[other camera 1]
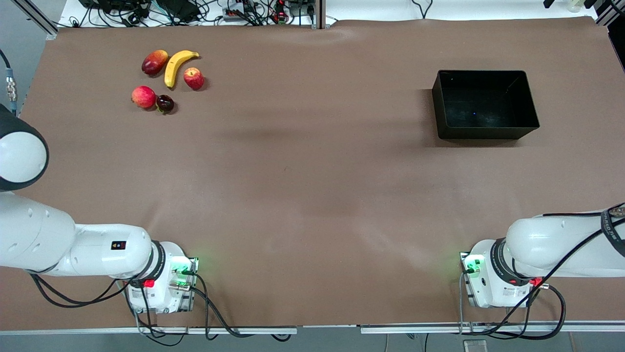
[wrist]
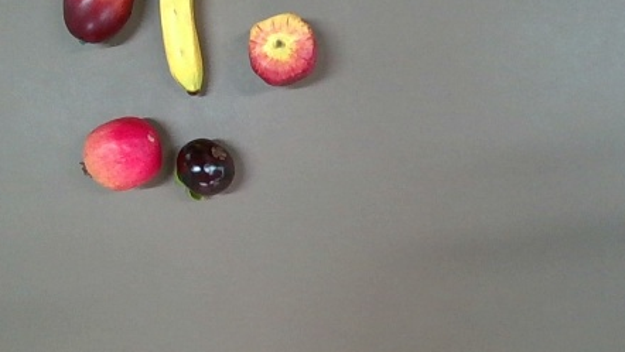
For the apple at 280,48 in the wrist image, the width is 0.067m.
